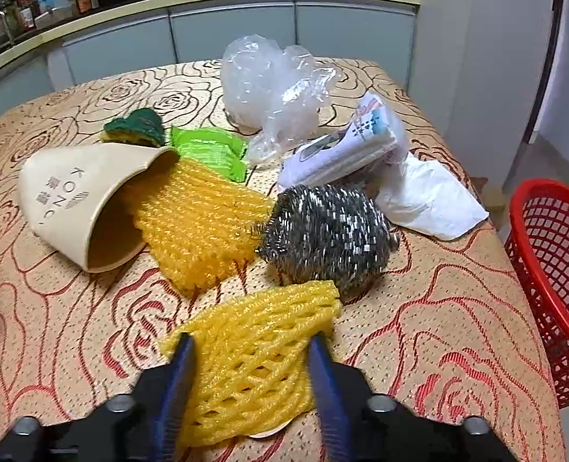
Prompt: Say how far the spot at (168,351) is from the spot at (14,36). Give it in millimeters.
Response: 1346mm

Prompt: The spot at (89,408) to the spot at (499,238), how far in millimeters?
Response: 240mm

Prompt: What distance is the spot at (499,238) from the camera at in millimeters?
Response: 177mm

